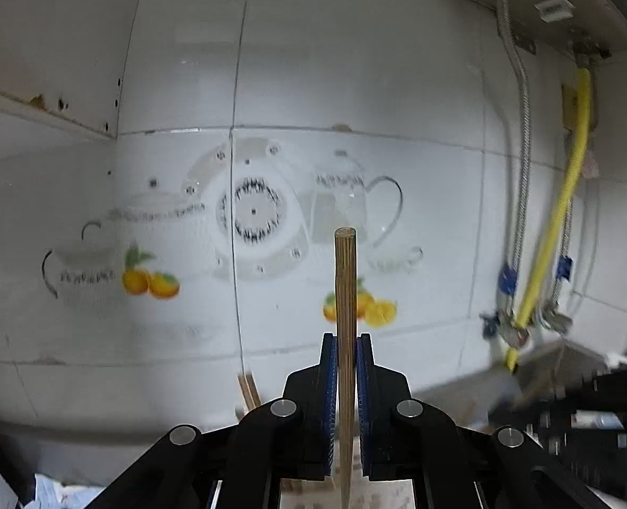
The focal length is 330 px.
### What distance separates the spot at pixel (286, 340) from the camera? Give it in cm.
37.7 cm

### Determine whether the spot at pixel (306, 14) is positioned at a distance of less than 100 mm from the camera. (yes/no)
no

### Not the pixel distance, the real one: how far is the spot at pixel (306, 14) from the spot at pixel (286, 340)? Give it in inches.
15.0 in

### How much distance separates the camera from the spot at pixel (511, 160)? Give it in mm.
416 mm

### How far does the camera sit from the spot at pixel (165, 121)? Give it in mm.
288 mm

